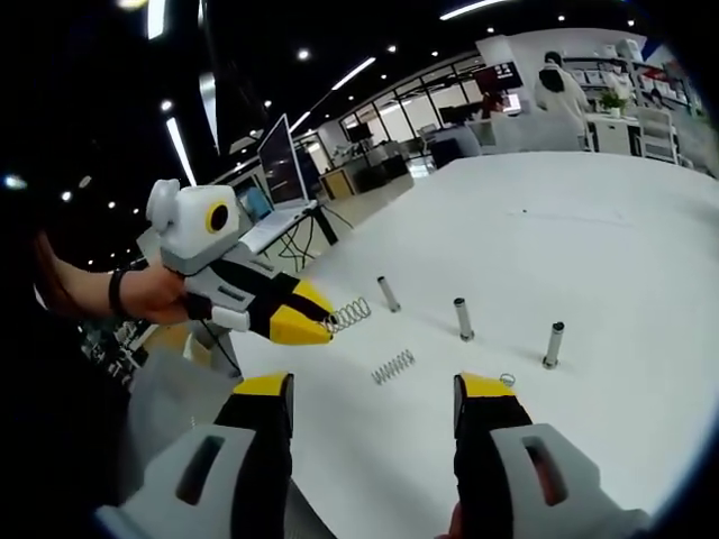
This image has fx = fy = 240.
**Question:** distance camera the spot at (324,281)
Measure in m.
**Answer:** 0.532 m.

**Question:** The spot at (389,139) is how far from the camera, in m?
**Answer:** 5.072 m.

**Question:** What's the as-the-crow-flies distance from the spot at (387,393) to the spot at (318,364), in m?
**Answer:** 0.124 m.

**Question:** the camera and the spot at (318,364) more than 0.69 m apart? Reply YES or NO.
**Answer:** NO.

**Question:** Find the distance between the spot at (331,110) and the camera. Measure in m.
**Answer:** 4.857 m.

**Question:** What's the distance from my viewpoint to the spot at (318,346), in m?
**Answer:** 0.354 m.

**Question:** Give me the direct distance from the spot at (399,100) to the spot at (324,281). Measure in m.
**Answer:** 5.991 m.

